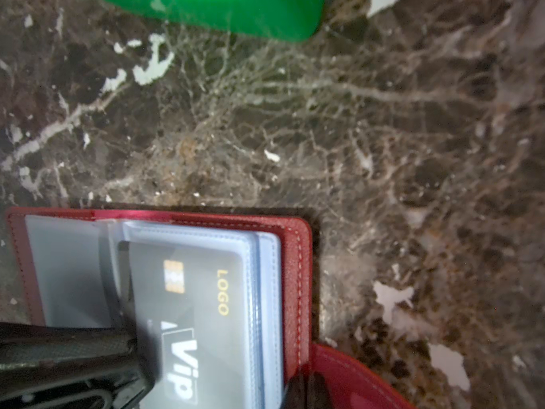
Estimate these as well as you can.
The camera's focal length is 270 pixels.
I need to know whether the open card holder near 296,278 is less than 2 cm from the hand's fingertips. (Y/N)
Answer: N
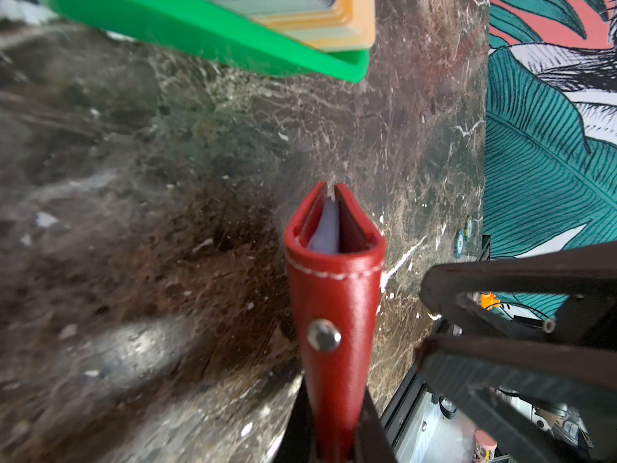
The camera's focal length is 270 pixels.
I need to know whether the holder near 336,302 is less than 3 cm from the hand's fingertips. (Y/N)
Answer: N
